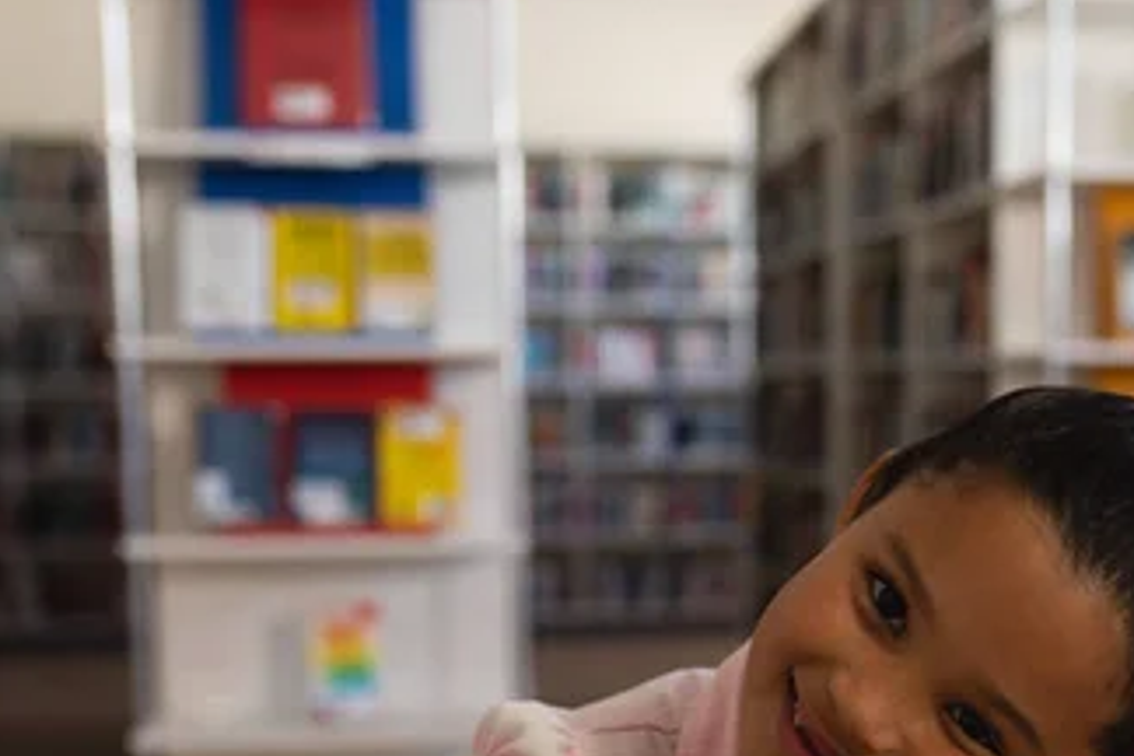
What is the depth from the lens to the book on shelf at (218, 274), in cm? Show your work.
Edges: (224, 203), (224, 331)
Actual size parallel to the image plane ≈ 20.3 cm
Apparent size = 331 − 203 = 128 px
Focal length ≈ 2040 px
Distance = focal length × actual size / apparent size = 2040 × 20.3 / 128 = 323.5 cm
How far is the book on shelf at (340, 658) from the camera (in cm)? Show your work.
Edges: (352, 601), (350, 717)
Actual size parallel to the image plane ≈ 19.2 cm
Apparent size = √((352 − 350)² + (717 − 601)²) = 116 px
Distance = focal length × actual size / apparent size = 2040 × 19.2 / 116 = 337.7 cm
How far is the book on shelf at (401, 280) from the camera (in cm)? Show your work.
Edges: (396, 211), (396, 332)
Actual size parallel to the image plane ≈ 19.5 cm
Apparent size = 332 − 211 = 121 px
Distance = focal length × actual size / apparent size = 2040 × 19.5 / 121 = 328.8 cm
